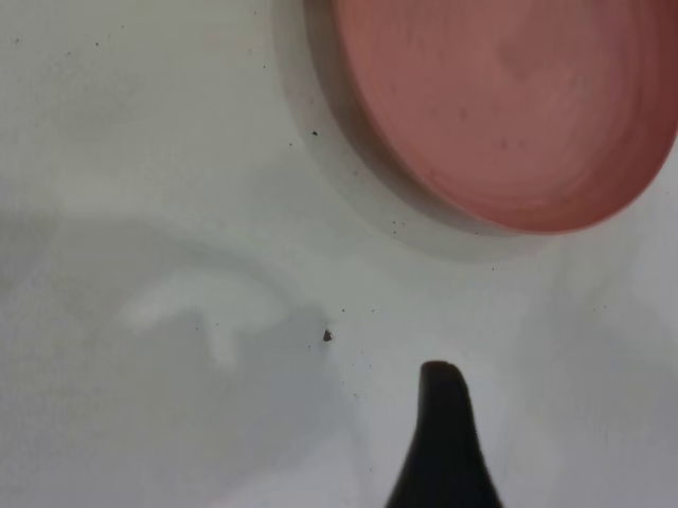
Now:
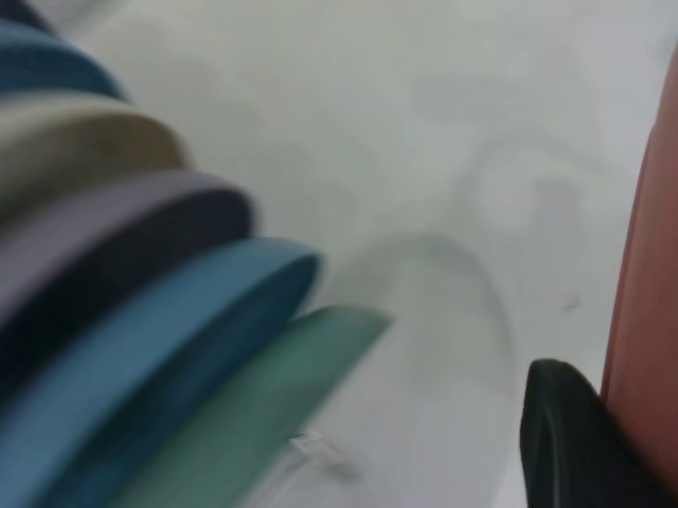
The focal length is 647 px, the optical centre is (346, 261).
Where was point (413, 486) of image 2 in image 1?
out of view
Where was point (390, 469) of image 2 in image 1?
out of view
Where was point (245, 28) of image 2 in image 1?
out of view
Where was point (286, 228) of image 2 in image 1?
out of view
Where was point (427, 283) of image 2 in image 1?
[77, 281]
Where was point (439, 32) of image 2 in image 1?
out of view
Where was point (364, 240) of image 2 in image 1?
out of view
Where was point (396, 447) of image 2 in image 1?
out of view
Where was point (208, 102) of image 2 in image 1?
out of view
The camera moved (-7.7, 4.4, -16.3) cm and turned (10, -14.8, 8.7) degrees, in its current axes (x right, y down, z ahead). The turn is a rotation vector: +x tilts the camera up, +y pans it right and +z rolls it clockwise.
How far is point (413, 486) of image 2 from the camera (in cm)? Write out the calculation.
Same point in image 1: out of view, so can't triangulate
Depth by eye ≈ 37.0 cm
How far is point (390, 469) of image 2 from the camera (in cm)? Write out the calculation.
Same point in image 1: out of view, so can't triangulate
Depth by eye ≈ 37.0 cm
